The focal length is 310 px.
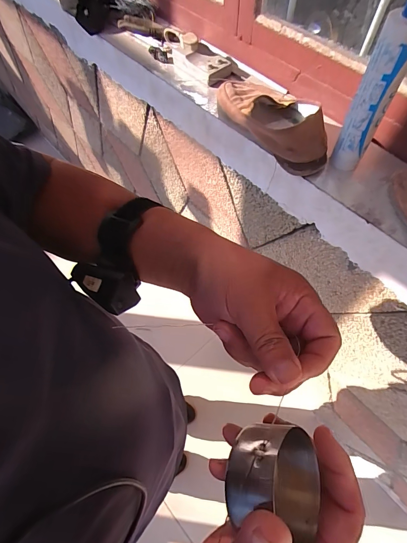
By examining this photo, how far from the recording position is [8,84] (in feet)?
5.66

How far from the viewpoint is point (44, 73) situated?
48.74 inches

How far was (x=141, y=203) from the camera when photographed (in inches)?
11.72

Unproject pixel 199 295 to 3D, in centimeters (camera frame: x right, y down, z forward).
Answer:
(-0.3, 2.0, 26.3)

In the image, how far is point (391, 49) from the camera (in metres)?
0.35

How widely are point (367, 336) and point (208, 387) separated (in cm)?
77.7

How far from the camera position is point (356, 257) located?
20.42 inches

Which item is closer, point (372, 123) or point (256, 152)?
point (372, 123)

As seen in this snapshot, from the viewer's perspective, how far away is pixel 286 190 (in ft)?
1.81

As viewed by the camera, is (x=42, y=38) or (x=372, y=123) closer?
(x=372, y=123)

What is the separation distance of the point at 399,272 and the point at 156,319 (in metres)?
1.07

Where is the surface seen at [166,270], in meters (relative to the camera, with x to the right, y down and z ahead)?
(-0.033, -0.001, 0.281)

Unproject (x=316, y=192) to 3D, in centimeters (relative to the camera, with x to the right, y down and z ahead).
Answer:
(18.2, -12.8, 50.7)

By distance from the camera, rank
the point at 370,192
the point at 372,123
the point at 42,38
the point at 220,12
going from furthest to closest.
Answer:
the point at 42,38 > the point at 220,12 > the point at 370,192 > the point at 372,123

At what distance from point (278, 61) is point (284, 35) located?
0.156ft

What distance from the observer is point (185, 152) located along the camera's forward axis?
2.428 feet

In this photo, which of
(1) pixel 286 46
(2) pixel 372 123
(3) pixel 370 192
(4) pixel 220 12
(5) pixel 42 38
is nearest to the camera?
(2) pixel 372 123

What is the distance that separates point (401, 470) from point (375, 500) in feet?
0.89

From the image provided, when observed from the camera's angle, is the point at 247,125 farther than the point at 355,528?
Yes

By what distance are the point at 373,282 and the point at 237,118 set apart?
0.36 meters

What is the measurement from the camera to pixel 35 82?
4.638 ft

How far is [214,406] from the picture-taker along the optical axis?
1233 mm

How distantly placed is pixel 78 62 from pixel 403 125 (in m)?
0.88
